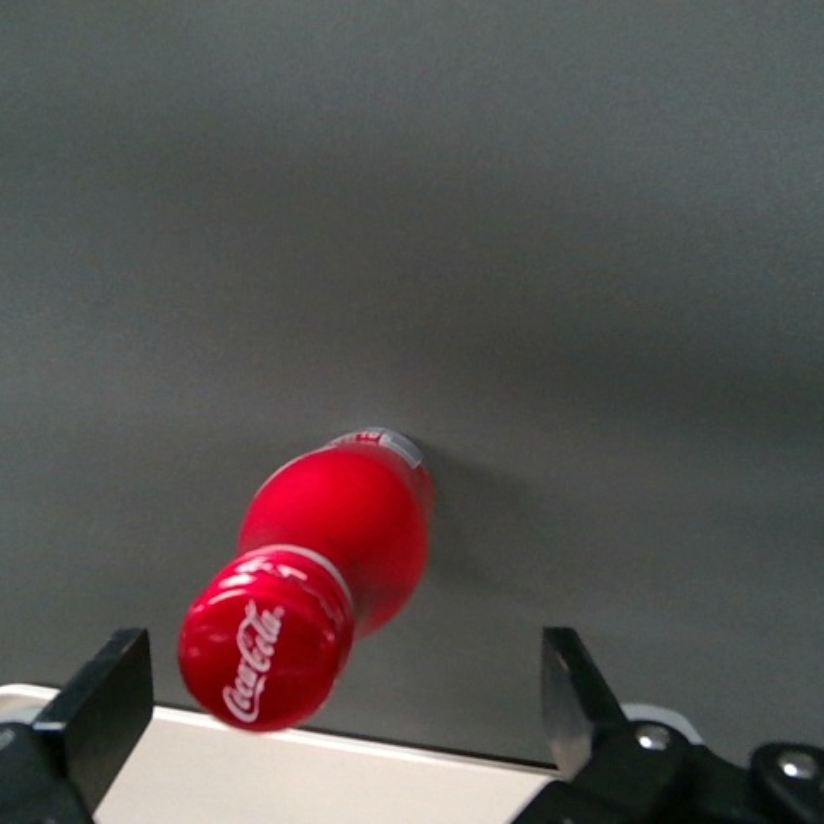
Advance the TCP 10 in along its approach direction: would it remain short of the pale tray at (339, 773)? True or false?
False.
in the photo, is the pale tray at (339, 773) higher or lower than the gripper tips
The pale tray at (339, 773) is lower in the photo.
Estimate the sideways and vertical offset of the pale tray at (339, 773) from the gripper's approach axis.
Go 1.0 cm to the left and 12.7 cm down.
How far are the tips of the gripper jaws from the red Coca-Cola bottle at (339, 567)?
About 3.6 cm straight-line.
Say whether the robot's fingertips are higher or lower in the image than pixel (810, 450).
In the image, the robot's fingertips appear lower than pixel (810, 450).
